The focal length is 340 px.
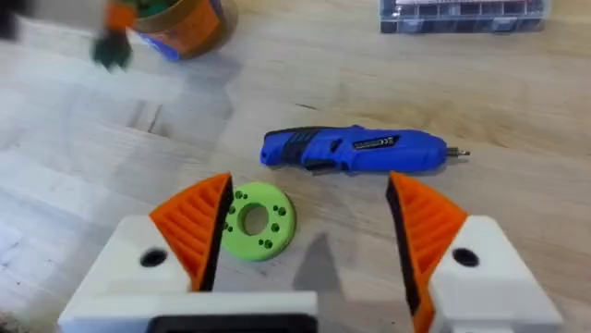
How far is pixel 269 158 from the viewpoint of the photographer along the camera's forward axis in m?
0.40

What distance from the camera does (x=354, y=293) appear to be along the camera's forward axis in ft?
1.15

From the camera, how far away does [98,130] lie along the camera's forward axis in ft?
1.63

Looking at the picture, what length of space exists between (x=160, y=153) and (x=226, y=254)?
0.572ft

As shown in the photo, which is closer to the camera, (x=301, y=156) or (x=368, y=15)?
(x=301, y=156)

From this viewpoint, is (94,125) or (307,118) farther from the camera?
(94,125)

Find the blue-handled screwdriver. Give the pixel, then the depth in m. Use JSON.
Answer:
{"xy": [355, 151], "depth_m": 0.364}

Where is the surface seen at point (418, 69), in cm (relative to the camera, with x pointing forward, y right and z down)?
(42.7, 15.1, -11.6)

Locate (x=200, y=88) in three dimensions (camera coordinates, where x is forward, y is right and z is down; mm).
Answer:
(487, -142, -106)

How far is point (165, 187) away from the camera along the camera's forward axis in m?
0.44

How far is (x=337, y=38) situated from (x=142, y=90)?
0.30 meters

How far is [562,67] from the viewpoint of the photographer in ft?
1.28

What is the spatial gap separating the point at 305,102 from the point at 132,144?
25.1 cm

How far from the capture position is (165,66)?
517 millimetres

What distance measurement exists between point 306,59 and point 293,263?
271 millimetres

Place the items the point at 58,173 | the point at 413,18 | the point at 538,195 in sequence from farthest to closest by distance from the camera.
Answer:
the point at 58,173, the point at 413,18, the point at 538,195

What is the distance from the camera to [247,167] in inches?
16.78

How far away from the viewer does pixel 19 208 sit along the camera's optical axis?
475 millimetres
